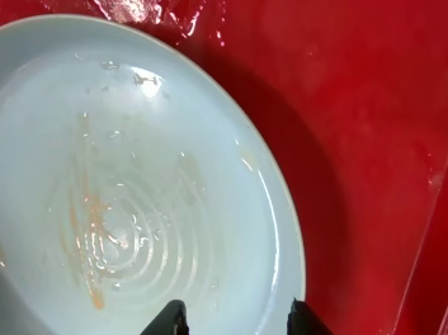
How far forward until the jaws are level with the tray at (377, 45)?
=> about 6.8 cm
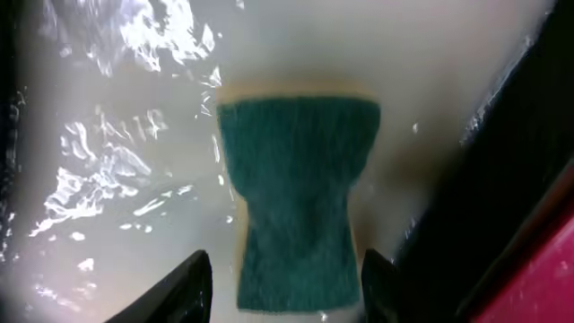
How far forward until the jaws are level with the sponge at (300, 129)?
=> about 2.3 cm
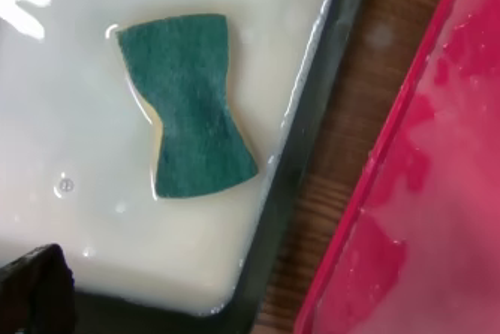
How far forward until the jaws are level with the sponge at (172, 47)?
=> about 17.4 cm
